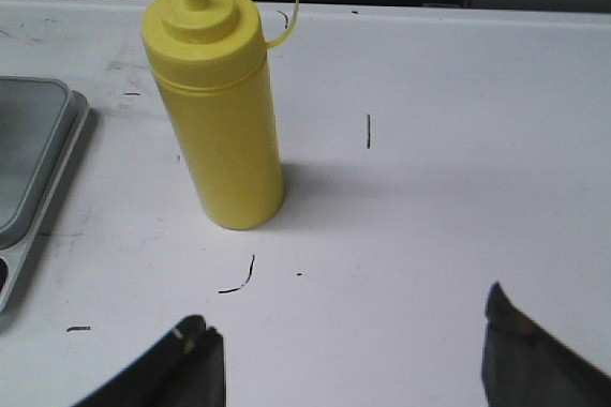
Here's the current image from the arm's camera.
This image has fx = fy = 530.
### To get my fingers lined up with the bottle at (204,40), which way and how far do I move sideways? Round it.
7 centimetres left.

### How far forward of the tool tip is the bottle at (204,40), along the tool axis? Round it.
17 centimetres.

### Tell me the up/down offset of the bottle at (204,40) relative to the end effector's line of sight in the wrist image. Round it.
6 centimetres up.

